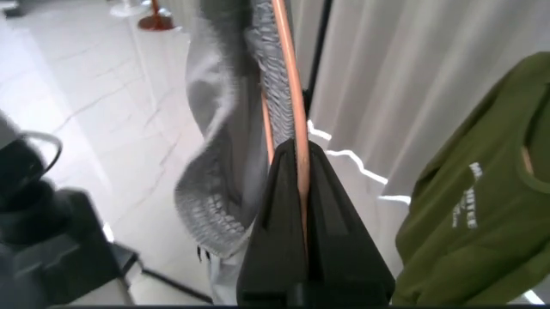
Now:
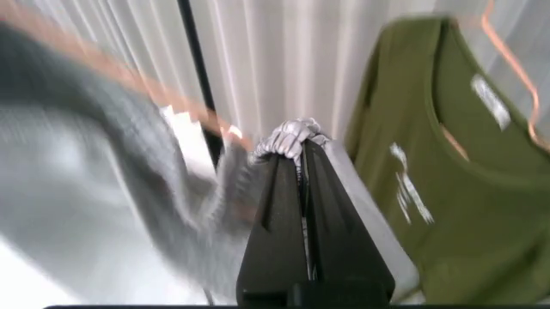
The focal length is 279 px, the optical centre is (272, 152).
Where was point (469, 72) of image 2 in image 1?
out of view
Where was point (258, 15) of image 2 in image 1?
[370, 22]
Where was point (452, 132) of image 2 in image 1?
[536, 154]
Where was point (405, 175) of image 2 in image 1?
[471, 189]
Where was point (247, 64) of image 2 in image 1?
[342, 64]
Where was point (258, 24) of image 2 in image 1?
[367, 30]
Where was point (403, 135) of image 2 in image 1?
[484, 152]
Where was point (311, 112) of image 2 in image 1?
[387, 125]
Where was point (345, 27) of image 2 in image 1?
[453, 53]
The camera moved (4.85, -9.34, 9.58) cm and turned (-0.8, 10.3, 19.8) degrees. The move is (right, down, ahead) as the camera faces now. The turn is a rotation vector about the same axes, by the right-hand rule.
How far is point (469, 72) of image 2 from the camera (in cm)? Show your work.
Match in image 1: out of view, so can't triangulate
Depth ≈ 32.5 cm
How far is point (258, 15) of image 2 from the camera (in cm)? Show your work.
Match in image 1: (370, 22)
Lens distortion: small
Without the rotation = (370, 22) rotated by (0.8, -10.3, -19.8) degrees = (270, 5)
Parallax in x = 270 - 258 = 12 px
Pixels from centre = 270 - 272 = -2 px
Depth = (focal length · move right - pixels from centre · move ahead) / parallax = (279 · 4.85 - (-2) · 9.58) / 12 = (1353.15 - (-19.16)) / 12 = 1372.31 / 12 = 114.4 cm
